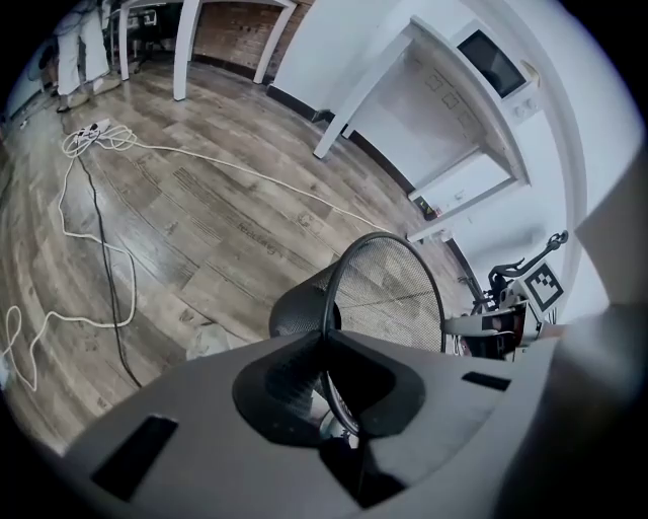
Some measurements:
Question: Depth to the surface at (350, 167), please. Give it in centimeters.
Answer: about 86.2 cm

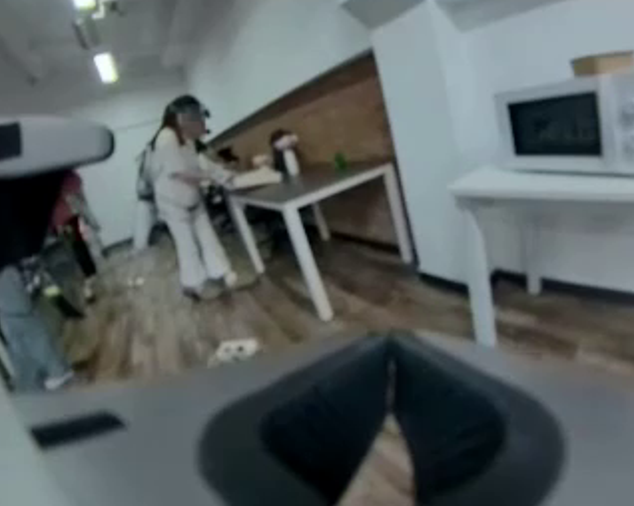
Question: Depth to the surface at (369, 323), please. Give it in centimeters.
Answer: about 162.6 cm

